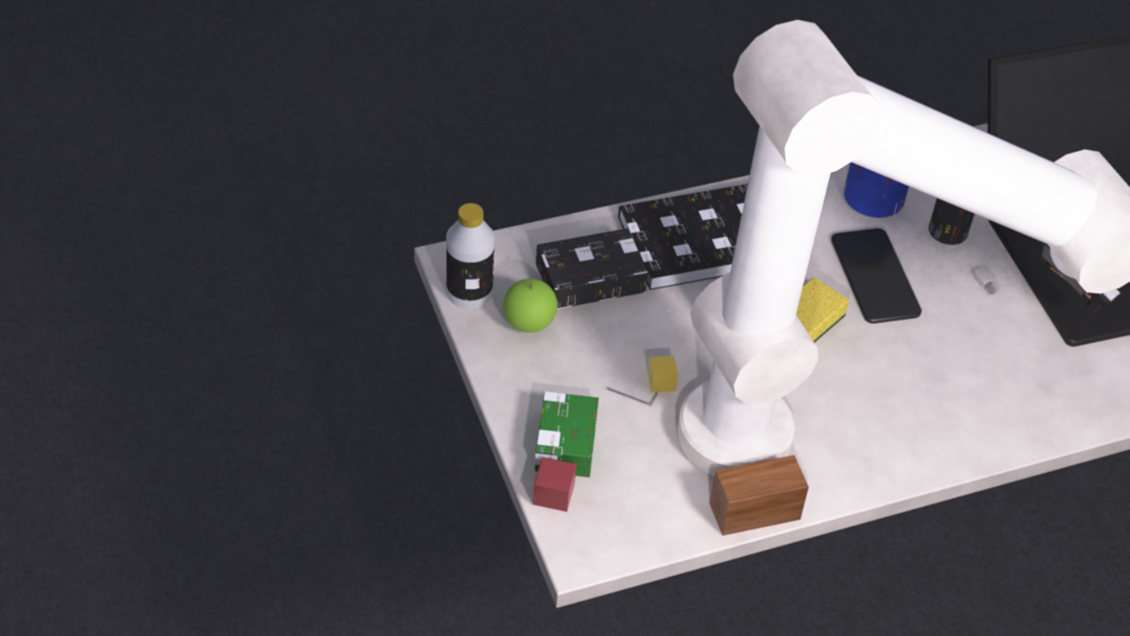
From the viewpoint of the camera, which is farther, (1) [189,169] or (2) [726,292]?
(1) [189,169]

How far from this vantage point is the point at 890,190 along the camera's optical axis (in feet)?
7.871

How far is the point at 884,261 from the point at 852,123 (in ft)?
2.161

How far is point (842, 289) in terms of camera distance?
235.3cm

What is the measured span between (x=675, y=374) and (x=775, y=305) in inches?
11.14

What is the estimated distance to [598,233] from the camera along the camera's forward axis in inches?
92.33

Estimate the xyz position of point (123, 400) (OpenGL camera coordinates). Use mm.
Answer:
(-799, -150, -3271)

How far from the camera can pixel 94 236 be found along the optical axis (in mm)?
3538

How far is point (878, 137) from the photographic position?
177.6cm

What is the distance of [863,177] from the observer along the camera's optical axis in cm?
239.7

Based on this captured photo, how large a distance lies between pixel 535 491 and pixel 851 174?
0.668m

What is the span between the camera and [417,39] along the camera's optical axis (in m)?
3.987

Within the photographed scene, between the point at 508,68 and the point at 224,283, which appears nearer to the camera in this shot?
the point at 224,283

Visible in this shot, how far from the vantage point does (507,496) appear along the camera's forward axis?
317.2 centimetres

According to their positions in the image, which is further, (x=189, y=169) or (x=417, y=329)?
(x=189, y=169)

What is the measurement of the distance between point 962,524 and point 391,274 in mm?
1178

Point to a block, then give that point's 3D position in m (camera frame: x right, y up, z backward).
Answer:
(663,374), at (0.119, -0.068, -2.201)

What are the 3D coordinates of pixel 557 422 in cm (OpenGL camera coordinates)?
(-0.9, -12.3, -213.1)
